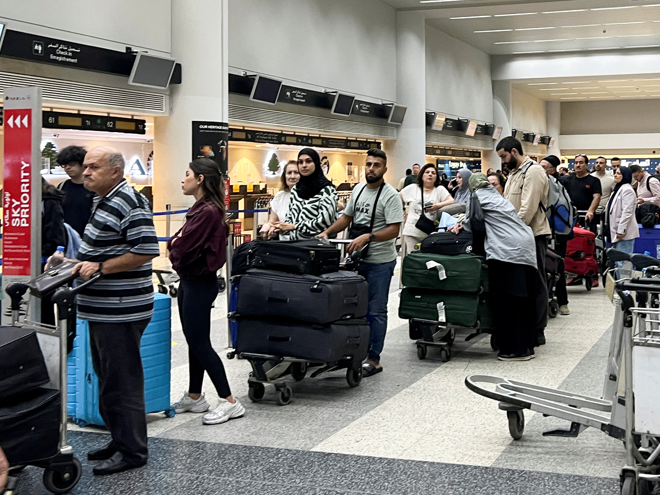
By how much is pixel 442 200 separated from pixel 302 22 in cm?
847

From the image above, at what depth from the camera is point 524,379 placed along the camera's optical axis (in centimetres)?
591

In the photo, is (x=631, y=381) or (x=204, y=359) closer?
(x=631, y=381)

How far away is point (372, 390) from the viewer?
582 cm

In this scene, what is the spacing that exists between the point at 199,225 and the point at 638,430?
2.76 metres

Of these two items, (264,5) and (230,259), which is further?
(264,5)

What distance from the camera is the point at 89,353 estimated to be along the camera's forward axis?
16.9 ft

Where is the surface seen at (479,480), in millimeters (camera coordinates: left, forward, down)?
(-698, 3961, 1088)

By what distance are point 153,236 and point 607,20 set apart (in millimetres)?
21167

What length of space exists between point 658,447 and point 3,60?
31.7 feet

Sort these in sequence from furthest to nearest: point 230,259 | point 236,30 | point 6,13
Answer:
1. point 236,30
2. point 6,13
3. point 230,259

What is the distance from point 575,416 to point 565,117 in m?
37.6

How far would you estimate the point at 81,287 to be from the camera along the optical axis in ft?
13.8

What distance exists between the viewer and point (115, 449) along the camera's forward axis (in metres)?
4.42

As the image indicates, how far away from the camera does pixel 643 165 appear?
4073 centimetres

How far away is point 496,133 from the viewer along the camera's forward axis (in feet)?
97.6

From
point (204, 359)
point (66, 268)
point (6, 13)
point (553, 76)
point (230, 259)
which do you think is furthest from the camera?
point (553, 76)

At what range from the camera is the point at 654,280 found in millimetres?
3674

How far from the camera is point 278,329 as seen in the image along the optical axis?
17.9 feet

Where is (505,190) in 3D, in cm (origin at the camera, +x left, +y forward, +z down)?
(-153, 731, -50)

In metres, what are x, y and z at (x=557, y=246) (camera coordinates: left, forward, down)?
(-2.68, 9.83, 0.00)

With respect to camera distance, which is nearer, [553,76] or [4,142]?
[4,142]

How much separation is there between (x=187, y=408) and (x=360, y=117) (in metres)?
15.3
